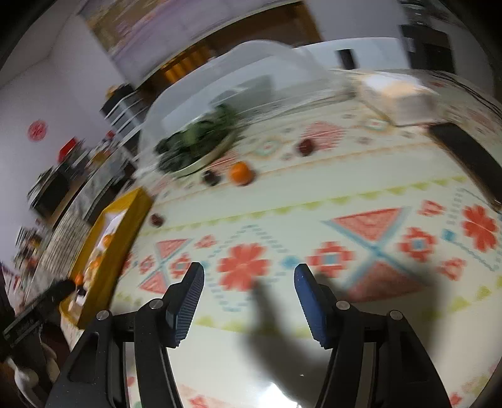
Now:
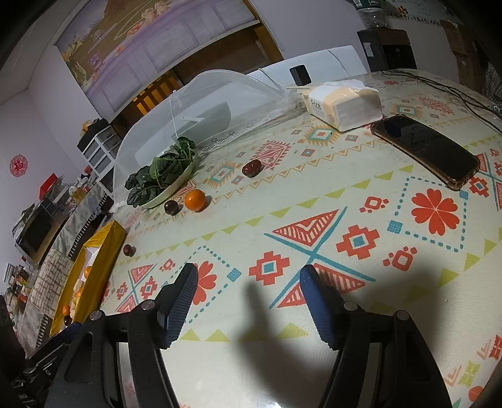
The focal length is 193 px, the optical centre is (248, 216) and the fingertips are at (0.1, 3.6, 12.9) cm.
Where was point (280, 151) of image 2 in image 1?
[332, 133]
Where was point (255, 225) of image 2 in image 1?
[312, 210]
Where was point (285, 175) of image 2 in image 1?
[343, 160]
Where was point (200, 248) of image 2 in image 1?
[247, 227]
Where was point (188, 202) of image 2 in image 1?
[232, 174]
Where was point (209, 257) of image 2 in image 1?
[259, 239]
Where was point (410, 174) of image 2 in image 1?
[461, 185]
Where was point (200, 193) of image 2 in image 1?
[245, 166]
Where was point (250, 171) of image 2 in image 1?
[304, 150]
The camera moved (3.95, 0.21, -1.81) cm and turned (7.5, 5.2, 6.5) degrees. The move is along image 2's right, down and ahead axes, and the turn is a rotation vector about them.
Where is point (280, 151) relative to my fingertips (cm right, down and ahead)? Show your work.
Same point in image 1: (332, 133)
Lens distortion: too large to triangulate
Estimated depth ~ 29.3 cm
Right of the camera ~ 5.1 cm
Down from the camera ~ -10.5 cm
From the fingertips = (right, down, depth) - fingertips = (5.1, -10.5, 29.3) - (0.1, 3.6, 12.9) = (5.0, -14.1, 16.4) cm
Between the fingers? no
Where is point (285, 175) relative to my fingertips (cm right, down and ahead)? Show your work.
Same point in image 1: (343, 160)
Lens distortion: too large to triangulate
Estimated depth ~ 24.0 cm
Right of the camera ~ 4.8 cm
Down from the camera ~ -5.3 cm
From the fingertips = (right, down, depth) - fingertips = (4.8, -5.3, 24.0) - (0.1, 3.6, 12.9) = (4.7, -8.9, 11.1) cm
Between the fingers? no
